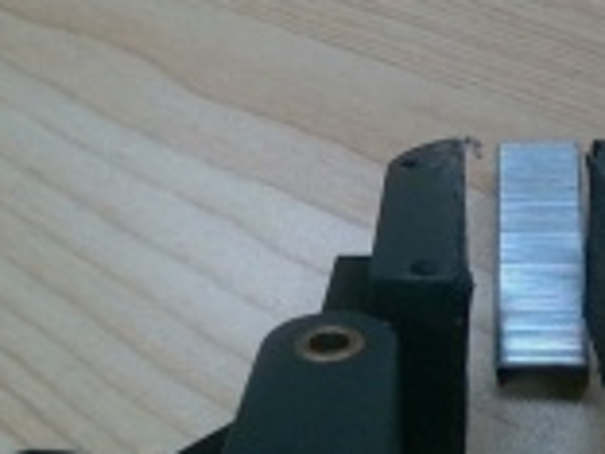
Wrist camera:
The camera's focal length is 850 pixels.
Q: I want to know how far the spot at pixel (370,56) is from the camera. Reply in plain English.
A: The z-distance from the camera to the spot at pixel (370,56) is 154mm.
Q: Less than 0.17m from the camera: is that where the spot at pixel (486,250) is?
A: Yes
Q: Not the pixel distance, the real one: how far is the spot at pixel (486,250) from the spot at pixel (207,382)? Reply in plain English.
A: The actual distance between the spot at pixel (486,250) and the spot at pixel (207,382) is close to 46mm.
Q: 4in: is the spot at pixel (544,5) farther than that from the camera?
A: Yes
